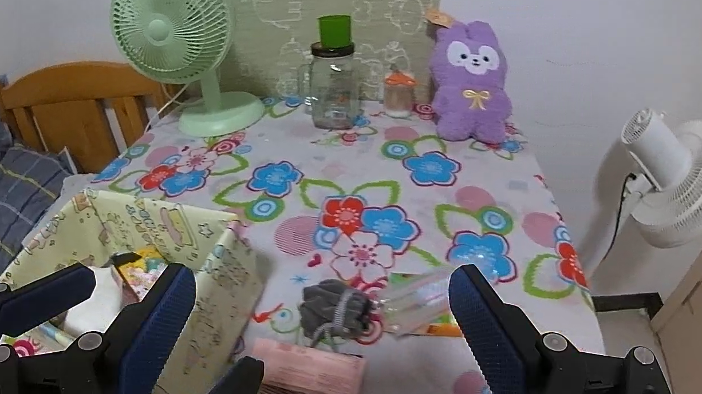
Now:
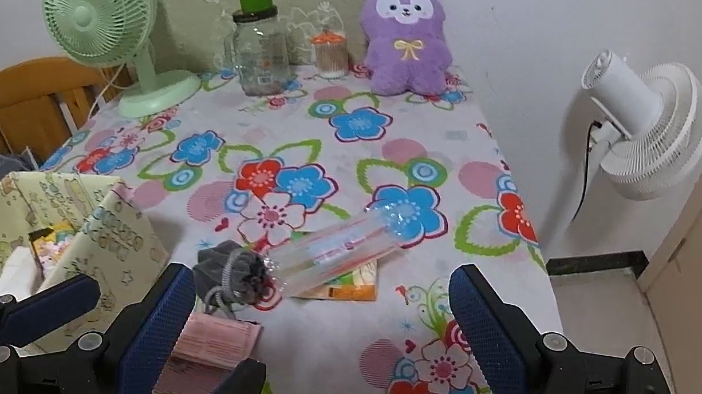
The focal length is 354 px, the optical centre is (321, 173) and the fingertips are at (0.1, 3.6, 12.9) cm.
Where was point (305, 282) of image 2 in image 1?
[414, 321]
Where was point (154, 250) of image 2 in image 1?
[254, 284]
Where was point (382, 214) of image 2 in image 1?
[463, 259]
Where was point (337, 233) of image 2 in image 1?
[442, 279]
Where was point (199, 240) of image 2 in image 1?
[293, 274]
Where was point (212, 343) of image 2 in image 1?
[323, 376]
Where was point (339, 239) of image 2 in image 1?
[444, 284]
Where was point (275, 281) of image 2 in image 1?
[386, 320]
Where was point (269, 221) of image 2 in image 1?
[361, 260]
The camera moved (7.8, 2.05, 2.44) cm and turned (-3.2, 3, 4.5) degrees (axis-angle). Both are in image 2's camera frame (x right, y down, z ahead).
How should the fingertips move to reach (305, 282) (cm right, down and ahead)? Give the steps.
Match in image 1: (414, 321)
Lens distortion: too large to triangulate
Depth by eye ≈ 23.1 cm
Right of the camera ≈ -1.1 cm
Down from the camera ≈ 7.4 cm
Offset = (right, down, depth) - fingertips = (-1.1, 7.4, 23.1) - (0.1, 3.6, 12.9) = (-1.2, 3.8, 10.2) cm
Between the fingers? no
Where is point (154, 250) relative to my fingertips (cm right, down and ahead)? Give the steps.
Match in image 1: (254, 284)
Lens distortion: too large to triangulate
Depth by eye ≈ 27.9 cm
Right of the camera ≈ -14.6 cm
Down from the camera ≈ 6.7 cm
Offset = (right, down, depth) - fingertips = (-14.6, 6.7, 27.9) - (0.1, 3.6, 12.9) = (-14.7, 3.1, 15.0) cm
Between the fingers? no
